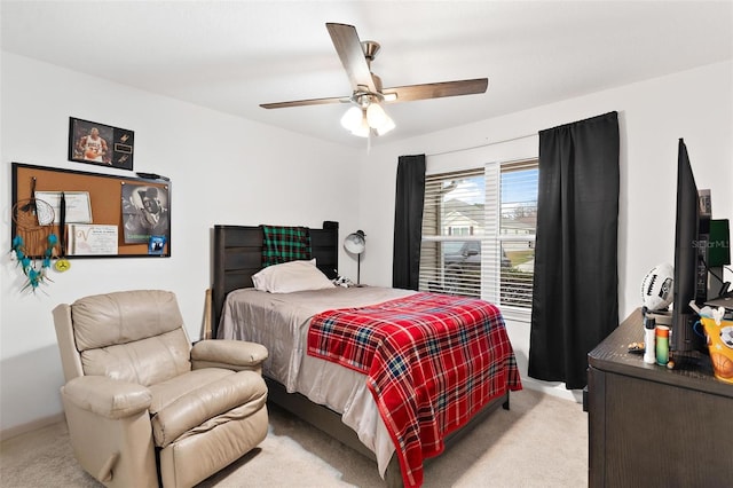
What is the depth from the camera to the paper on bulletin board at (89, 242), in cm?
270.5
